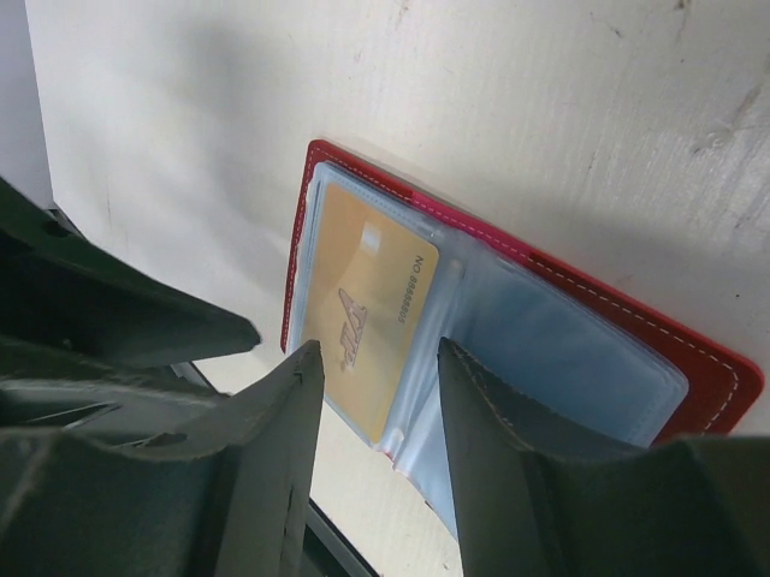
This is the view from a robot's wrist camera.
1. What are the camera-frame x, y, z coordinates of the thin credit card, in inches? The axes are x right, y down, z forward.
(-0.2, -0.4, 6.4)
